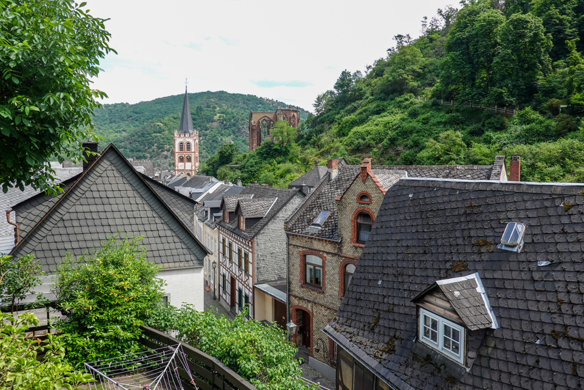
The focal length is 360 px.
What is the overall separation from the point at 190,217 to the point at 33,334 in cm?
610

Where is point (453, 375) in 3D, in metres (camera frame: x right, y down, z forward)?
(2.59, 2.90, 5.80)

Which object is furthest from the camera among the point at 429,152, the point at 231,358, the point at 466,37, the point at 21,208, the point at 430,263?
the point at 466,37

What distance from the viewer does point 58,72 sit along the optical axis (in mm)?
6230

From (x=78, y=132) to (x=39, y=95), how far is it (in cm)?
92

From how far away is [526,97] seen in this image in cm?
4097

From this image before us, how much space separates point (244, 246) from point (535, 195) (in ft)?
64.8

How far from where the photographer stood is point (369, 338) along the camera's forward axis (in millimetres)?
7840

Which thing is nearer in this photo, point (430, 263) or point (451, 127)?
point (430, 263)

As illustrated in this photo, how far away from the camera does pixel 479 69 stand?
47094mm

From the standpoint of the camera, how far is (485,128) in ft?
136

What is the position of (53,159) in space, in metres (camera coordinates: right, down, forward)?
(-6.22, -0.94, 9.42)

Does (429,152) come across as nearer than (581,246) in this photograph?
No

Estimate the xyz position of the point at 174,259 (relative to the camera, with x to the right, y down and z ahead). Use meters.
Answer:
(-3.75, 2.05, 11.49)

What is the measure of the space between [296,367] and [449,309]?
2.84m

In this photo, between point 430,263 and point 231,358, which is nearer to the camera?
point 231,358

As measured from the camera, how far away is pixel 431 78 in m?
65.4

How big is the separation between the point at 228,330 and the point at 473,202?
5711 mm

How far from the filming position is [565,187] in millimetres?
6086

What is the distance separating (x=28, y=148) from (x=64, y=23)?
7.23 ft

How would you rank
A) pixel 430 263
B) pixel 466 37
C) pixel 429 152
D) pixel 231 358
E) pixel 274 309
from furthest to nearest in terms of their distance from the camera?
pixel 466 37 → pixel 429 152 → pixel 274 309 → pixel 430 263 → pixel 231 358

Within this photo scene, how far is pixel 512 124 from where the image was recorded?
123ft

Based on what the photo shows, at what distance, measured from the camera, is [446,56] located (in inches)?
2445
